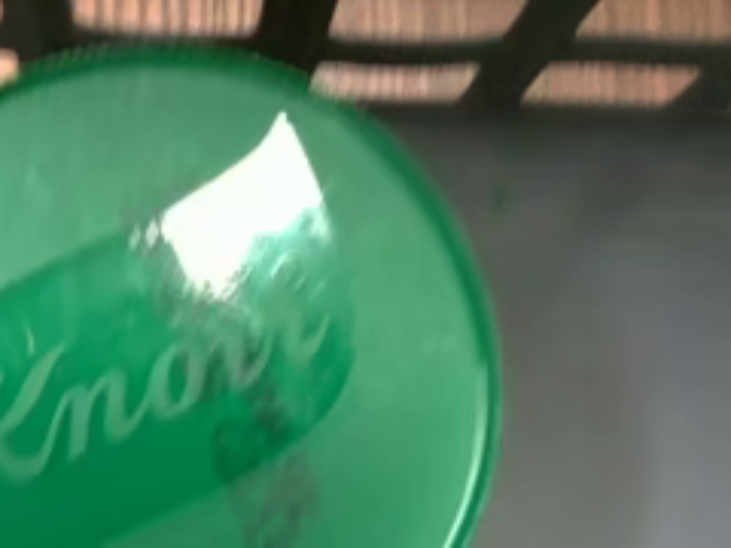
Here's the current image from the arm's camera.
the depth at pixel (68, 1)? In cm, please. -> About 12.8 cm.
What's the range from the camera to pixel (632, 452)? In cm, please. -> About 18.6 cm.
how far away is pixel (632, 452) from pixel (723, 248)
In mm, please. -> About 42 mm.
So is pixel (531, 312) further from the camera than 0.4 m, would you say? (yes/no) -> No.
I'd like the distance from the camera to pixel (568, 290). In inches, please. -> About 7.4 in.
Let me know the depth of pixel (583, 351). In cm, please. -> About 18.7 cm.
